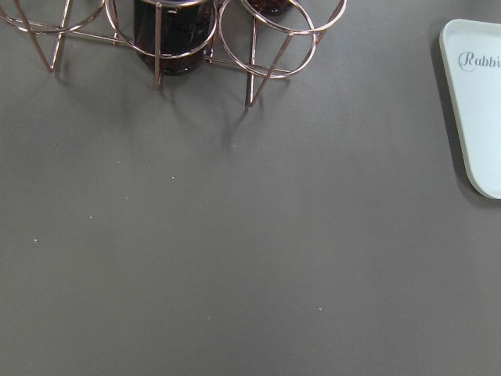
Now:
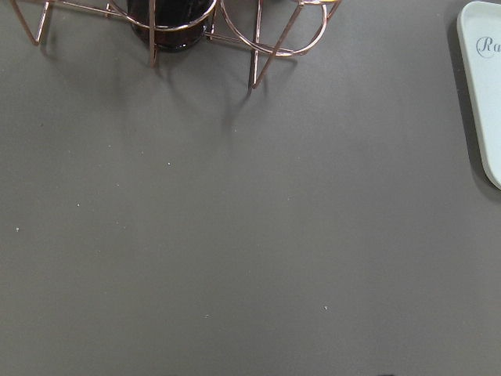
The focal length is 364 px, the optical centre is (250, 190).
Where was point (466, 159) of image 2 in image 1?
[451, 167]
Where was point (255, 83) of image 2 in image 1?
[251, 102]
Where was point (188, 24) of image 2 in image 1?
[189, 52]
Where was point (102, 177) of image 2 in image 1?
[113, 191]
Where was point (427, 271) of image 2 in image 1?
[416, 273]
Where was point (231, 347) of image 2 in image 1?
[233, 346]
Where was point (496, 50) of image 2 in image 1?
[477, 64]
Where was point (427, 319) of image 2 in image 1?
[417, 318]
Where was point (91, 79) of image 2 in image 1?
[101, 102]
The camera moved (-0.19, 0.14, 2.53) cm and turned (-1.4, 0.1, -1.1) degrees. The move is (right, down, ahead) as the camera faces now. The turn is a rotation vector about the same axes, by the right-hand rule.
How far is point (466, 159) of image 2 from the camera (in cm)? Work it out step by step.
In image 1: (451, 167)
Lens distortion: small
Without the rotation = (451, 167) rotated by (1.4, -0.1, 1.1) degrees = (451, 162)
Parallax in x = 451 − 466 = -15 px
Pixels from centre = 451 − 250 = 201 px
Depth = (focal length × move right − pixels from centre × move ahead) / parallax = (364 × (-0.19) − 201 × 2.53) / (-15) = (-69.16 − 508.53) / (-15) = -577.69 / (-15) = 38.5 cm
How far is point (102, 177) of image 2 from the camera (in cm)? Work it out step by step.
In image 1: (113, 191)
Lens distortion: small
Without the rotation = (113, 191) rotated by (1.4, -0.1, 1.1) degrees = (112, 179)
Parallax in x = 112 − 102 = 10 px
Pixels from centre = 112 − 250 = -138 px
Depth = (focal length × move right − pixels from centre × move ahead) / parallax = (364 × (-0.19) − (-138) × 2.53) / 10 = (-69.16 − (-349.14)) / 10 = 279.98 / 10 = 28.0 cm
